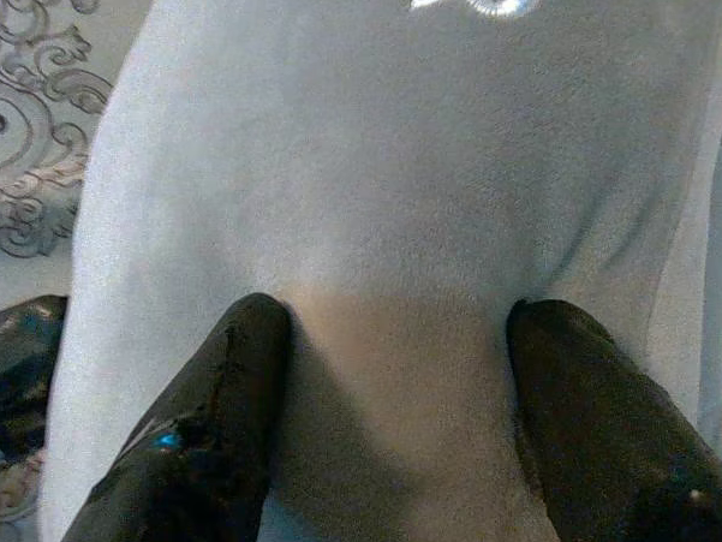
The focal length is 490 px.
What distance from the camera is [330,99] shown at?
0.351ft

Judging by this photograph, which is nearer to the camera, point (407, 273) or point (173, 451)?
point (173, 451)

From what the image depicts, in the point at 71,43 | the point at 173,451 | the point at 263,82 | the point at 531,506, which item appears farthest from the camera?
the point at 71,43

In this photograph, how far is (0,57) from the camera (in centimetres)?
33.5

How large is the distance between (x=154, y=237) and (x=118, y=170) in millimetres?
34

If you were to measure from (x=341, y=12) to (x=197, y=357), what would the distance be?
3.28 inches

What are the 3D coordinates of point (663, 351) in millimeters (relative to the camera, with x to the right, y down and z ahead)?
(62, 17, 100)

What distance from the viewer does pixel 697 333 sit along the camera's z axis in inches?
3.94

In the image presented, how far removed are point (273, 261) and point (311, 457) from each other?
0.138 feet

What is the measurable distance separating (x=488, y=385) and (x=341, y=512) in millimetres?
34

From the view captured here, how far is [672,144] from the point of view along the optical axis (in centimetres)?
10.1

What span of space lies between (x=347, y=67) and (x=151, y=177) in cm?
6.1

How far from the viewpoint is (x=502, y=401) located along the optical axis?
0.088 meters

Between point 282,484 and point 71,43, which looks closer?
point 282,484

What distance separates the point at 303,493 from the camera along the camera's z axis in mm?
85

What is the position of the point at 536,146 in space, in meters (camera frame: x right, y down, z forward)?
(0.035, -0.025, 0.097)

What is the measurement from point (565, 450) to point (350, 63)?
0.285ft

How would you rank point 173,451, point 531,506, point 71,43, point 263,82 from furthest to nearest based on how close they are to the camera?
1. point 71,43
2. point 263,82
3. point 531,506
4. point 173,451

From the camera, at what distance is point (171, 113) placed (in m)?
0.132

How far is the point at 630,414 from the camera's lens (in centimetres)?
6.5

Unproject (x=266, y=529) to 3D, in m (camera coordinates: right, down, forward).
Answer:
(-0.016, 0.045, 0.084)

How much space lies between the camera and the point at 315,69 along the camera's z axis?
110mm

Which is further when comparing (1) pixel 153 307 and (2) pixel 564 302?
(1) pixel 153 307
